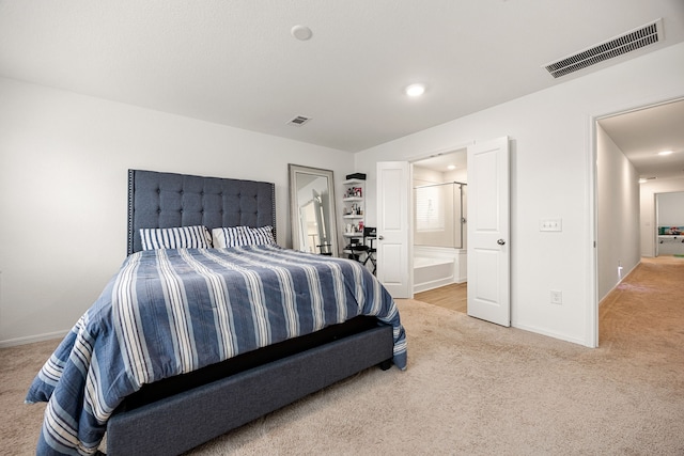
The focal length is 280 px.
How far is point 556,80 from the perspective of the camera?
2.58 meters

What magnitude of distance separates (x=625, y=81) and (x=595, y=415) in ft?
8.36

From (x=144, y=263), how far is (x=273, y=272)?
1215 millimetres

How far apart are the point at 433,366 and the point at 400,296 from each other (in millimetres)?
2013

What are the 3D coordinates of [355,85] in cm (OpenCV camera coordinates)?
(13, -138, 270)

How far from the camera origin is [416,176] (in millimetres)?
5984

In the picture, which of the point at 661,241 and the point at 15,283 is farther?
the point at 661,241

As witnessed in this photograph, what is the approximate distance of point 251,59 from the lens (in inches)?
89.0

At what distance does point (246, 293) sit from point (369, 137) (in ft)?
11.2

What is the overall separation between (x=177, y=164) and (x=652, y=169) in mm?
9830

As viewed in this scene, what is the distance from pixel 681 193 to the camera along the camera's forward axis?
28.1 feet

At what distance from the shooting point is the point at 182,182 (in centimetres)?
328

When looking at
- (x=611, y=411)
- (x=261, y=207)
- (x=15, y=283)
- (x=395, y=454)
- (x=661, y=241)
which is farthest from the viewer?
(x=661, y=241)

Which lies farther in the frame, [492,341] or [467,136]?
[467,136]

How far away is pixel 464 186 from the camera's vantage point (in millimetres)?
5918

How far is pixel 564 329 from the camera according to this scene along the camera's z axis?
2.61m

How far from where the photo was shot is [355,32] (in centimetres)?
195

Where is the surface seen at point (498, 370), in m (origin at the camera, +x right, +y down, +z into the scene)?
(1.17, 1.06, 2.07)

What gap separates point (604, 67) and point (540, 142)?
71 centimetres

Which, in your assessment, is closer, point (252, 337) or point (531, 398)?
point (252, 337)

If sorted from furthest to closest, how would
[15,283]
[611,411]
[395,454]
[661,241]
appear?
1. [661,241]
2. [15,283]
3. [611,411]
4. [395,454]

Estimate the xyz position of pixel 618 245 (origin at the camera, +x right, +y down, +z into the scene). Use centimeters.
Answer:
(461, 29, 464)

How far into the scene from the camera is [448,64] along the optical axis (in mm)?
2350
